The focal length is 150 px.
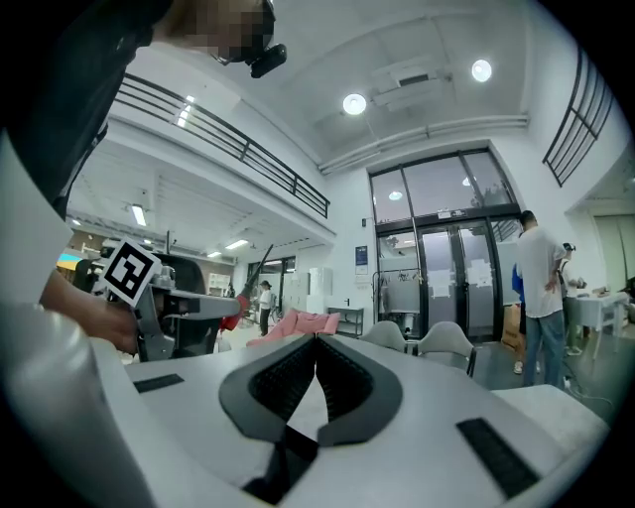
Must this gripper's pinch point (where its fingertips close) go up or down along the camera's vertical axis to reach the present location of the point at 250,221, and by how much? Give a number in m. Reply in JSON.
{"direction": "up", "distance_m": 0.786}

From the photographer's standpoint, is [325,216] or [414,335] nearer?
[414,335]

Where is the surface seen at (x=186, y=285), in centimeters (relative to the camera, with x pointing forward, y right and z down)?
(51.3, -56.0, 12.2)

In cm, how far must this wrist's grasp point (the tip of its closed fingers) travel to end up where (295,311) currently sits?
171.5

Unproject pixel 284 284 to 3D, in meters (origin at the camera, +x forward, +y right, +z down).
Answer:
(4.037, -0.920, 0.763)

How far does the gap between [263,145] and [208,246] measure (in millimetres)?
4049

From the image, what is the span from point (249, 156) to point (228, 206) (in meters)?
1.05

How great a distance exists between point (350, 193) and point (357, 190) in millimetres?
213

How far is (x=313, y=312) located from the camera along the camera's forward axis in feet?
10.84

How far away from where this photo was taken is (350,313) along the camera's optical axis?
306.5 cm

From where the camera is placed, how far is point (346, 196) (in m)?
3.88

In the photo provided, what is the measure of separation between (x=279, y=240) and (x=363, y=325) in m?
3.28

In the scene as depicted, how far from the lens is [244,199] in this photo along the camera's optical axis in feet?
6.98

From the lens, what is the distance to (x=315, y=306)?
3.32m

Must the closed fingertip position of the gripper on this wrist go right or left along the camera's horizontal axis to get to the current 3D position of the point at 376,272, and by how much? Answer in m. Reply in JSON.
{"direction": "right", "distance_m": 1.307}

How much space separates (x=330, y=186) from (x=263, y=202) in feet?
8.63

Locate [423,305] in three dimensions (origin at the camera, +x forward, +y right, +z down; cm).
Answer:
(273.0, 224.0, 103.2)

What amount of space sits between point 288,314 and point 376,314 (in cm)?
221.6

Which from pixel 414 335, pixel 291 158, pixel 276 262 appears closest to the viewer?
pixel 414 335

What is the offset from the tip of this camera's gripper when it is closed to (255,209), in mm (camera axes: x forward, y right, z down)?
(2292, -1056, -853)

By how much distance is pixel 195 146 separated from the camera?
1402mm

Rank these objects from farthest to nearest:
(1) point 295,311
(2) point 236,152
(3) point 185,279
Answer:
(2) point 236,152
(1) point 295,311
(3) point 185,279

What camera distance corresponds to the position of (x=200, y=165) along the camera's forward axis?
154.9 cm

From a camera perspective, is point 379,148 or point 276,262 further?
point 276,262

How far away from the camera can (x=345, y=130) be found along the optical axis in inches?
140.38

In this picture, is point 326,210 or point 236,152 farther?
point 326,210

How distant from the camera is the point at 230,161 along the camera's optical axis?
1.82 m
